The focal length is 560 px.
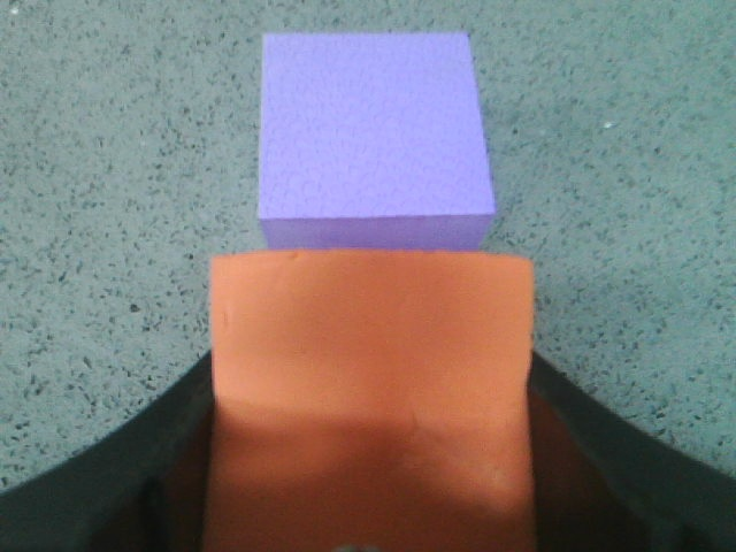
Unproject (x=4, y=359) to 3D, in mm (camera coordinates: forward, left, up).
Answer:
(182, 117, -35)

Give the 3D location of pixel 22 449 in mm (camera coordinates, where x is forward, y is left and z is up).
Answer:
(171, 104, -60)

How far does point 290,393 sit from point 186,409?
0.64 inches

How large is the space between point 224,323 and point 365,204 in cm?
5.7

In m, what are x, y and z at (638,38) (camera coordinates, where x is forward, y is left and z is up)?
(0.247, -0.117, 0.092)

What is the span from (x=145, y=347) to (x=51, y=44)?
141 mm

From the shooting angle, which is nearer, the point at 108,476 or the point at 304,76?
the point at 108,476

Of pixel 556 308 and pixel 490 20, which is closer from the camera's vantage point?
pixel 556 308

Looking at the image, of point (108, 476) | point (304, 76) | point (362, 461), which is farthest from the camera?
point (304, 76)

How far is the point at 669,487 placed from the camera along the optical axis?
0.069m

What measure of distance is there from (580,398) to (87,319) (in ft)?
0.524

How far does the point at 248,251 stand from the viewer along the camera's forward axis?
20.1cm

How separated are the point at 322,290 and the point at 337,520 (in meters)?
0.037

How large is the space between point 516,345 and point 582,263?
0.377 feet

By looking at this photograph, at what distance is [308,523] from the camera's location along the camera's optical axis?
9.1 centimetres

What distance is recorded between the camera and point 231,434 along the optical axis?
94 millimetres

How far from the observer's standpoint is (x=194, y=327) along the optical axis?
18.8 cm

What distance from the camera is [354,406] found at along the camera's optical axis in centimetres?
9.4

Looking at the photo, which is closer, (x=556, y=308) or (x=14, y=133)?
(x=556, y=308)

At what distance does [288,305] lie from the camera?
0.095 metres

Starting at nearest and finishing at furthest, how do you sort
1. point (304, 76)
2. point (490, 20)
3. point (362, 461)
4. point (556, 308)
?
1. point (362, 461)
2. point (304, 76)
3. point (556, 308)
4. point (490, 20)

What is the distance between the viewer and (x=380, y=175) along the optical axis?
0.145m

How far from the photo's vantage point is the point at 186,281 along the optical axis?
0.640 feet
